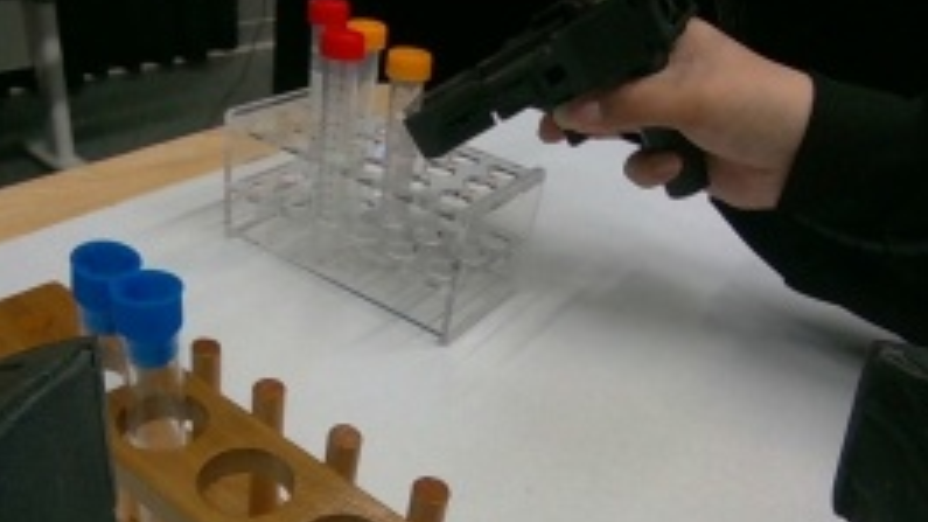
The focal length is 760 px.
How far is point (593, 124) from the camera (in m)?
0.36
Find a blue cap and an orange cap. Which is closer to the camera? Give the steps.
Blue cap: pixel (148, 292), depth ≈ 17.9 cm
Orange cap: pixel (411, 61), depth ≈ 36.2 cm
Depths: 17.9 < 36.2
Closer: blue cap
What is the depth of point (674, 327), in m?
0.42
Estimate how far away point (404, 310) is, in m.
0.40
